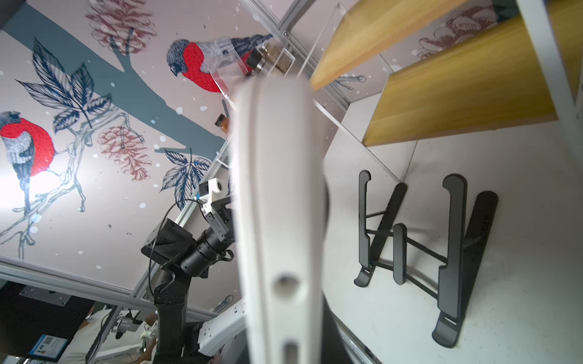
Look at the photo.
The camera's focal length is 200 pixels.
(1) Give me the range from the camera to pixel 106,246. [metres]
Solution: 0.602 m
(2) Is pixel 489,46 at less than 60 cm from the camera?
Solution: yes
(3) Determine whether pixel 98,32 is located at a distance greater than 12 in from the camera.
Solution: yes
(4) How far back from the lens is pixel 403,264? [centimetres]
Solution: 38.0 cm
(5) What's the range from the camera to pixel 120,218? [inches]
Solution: 24.1 in
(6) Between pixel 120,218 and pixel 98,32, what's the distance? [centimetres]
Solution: 48.3 cm
